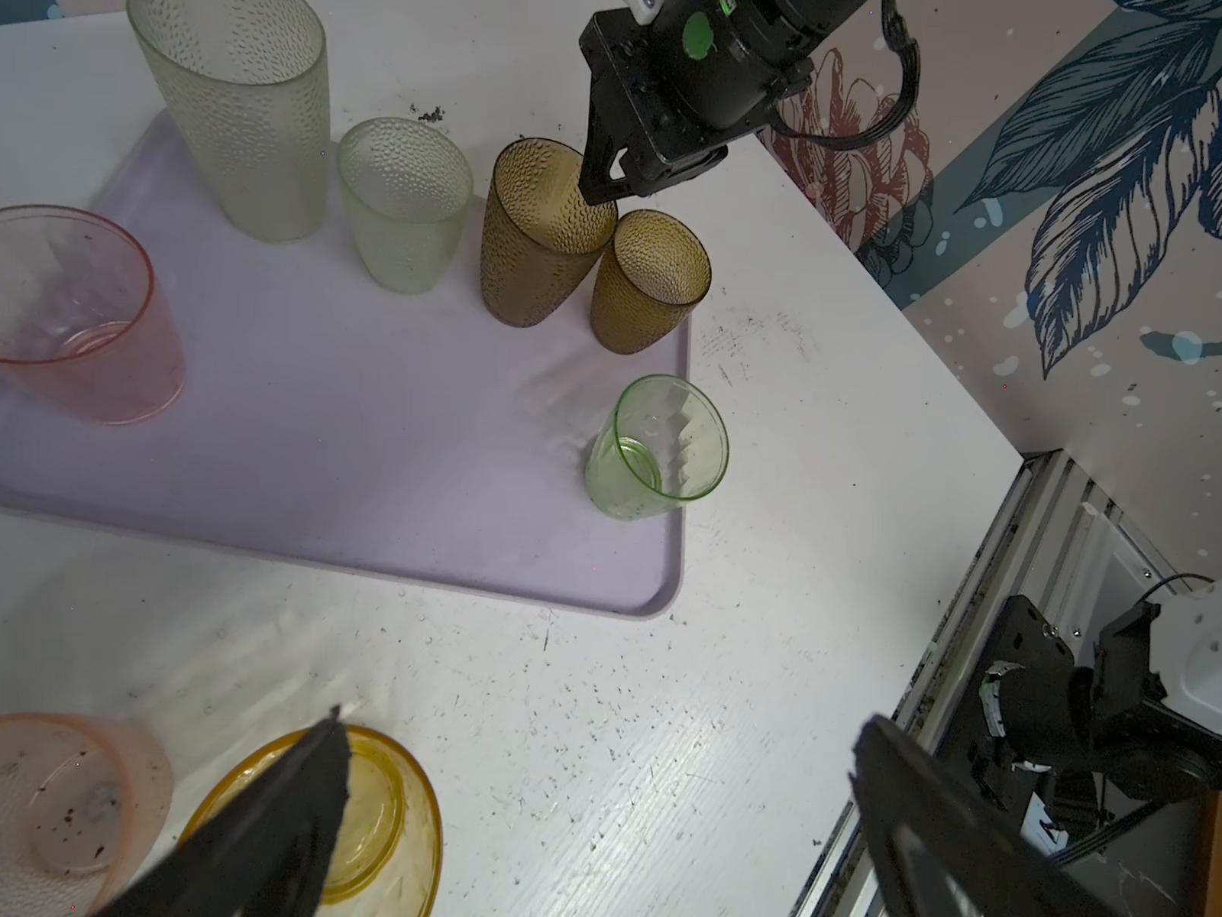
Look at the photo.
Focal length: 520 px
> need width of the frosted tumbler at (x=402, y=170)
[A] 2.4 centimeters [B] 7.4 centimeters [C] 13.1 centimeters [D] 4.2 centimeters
B
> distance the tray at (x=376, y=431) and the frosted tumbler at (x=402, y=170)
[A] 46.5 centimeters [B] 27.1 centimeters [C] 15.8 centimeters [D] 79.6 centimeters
C
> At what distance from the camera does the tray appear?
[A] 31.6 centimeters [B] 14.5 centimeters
A
